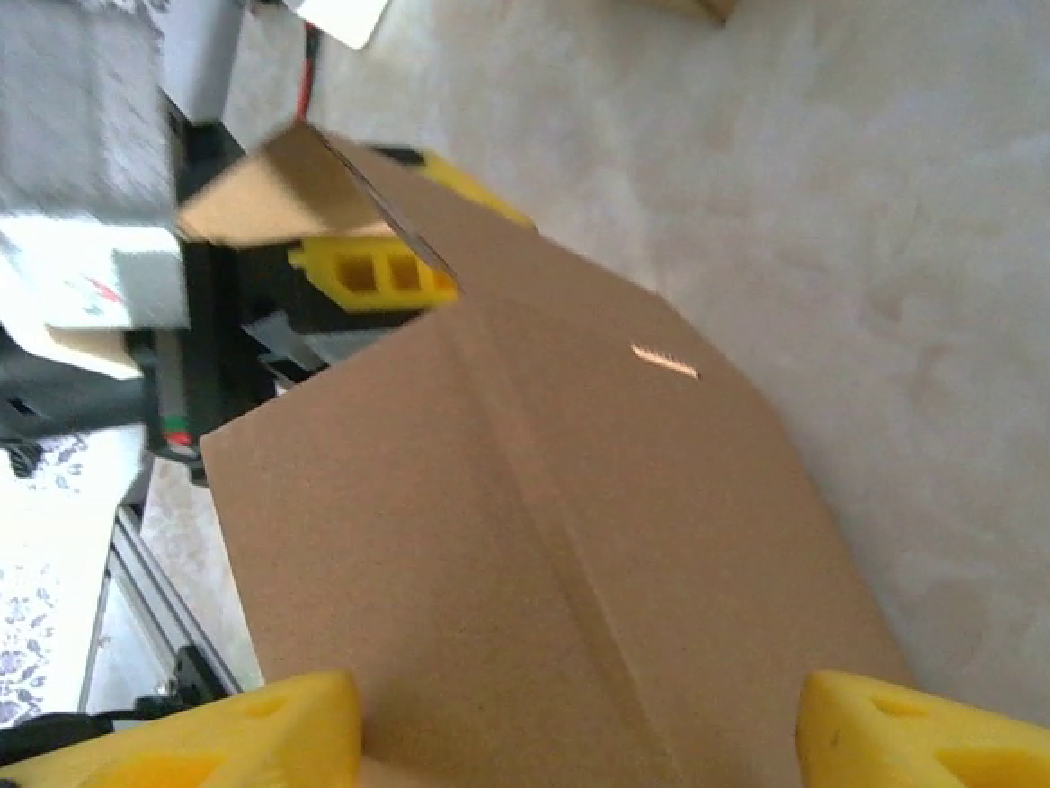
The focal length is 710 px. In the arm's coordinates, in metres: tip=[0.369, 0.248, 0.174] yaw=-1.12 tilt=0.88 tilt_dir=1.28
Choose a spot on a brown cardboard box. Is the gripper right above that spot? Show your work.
Brown cardboard box: at (536, 517)
Going straight down, the gripper lands at: (580, 706)
Gap right in the image: about 0.004 m
Gap up in the image: about 0.026 m
Image right, in the arm's axes = (cos(yaw), sin(yaw)) = (cos(-1.12), sin(-1.12)) = (0.436, -0.900)
Image up, in the arm's axes = (-sin(yaw), cos(yaw)) = (0.900, 0.436)
Move = gap right * image right + gap up * image up = 0.004 * (0.436, -0.900) + 0.026 * (0.900, 0.436) = (0.025, 0.008) m
New position = tip + move = (0.369, 0.248) + (0.025, 0.008) = (0.394, 0.256) m
Distance to move = sqrt(0.025^2 + 0.008^2) = 0.026 m
Lined up (within 0.02 m)? 0.026 >= 0.02, so no
